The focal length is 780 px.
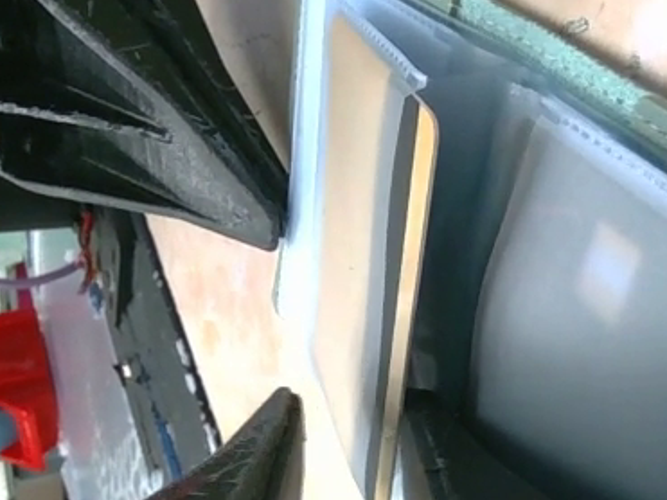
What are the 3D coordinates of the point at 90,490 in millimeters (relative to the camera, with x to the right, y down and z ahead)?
(-213, 212, 684)

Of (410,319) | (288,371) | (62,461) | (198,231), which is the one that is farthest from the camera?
(62,461)

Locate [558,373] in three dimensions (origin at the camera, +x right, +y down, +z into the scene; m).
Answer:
(0.031, 0.017, 0.105)

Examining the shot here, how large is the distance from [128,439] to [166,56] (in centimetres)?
33.8

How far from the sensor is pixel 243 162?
187 millimetres

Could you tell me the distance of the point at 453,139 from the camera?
0.122 meters

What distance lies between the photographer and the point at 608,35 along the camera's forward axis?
103 mm

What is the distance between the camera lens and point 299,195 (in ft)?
0.595

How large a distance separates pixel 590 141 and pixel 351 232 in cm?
5.8

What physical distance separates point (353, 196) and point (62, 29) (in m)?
0.094

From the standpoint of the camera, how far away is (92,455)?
63.7 cm

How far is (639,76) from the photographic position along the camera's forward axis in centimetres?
9.9

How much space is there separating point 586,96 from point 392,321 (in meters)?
0.046

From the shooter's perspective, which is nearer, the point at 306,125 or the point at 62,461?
the point at 306,125

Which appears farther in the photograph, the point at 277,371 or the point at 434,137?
the point at 277,371

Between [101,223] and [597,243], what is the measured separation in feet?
1.221

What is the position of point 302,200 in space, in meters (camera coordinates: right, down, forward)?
(-0.007, -0.011, 0.179)

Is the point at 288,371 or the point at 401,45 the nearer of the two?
the point at 401,45

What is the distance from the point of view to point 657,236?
86 millimetres

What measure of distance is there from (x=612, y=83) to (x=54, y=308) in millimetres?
759

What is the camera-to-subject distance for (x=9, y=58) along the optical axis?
0.199 m

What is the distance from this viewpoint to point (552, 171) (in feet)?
0.337

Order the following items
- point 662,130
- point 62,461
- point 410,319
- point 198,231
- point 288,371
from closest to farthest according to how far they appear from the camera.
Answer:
point 662,130 < point 410,319 < point 288,371 < point 198,231 < point 62,461
